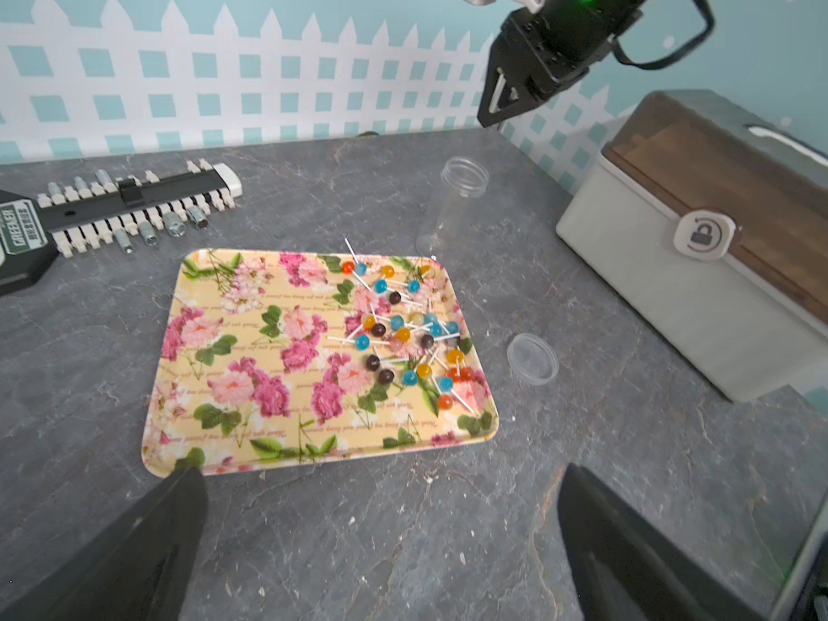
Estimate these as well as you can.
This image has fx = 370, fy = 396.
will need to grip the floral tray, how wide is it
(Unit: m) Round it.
0.21
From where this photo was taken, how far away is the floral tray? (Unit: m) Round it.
0.32
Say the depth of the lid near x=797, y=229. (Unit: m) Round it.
0.37
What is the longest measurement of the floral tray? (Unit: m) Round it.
0.30
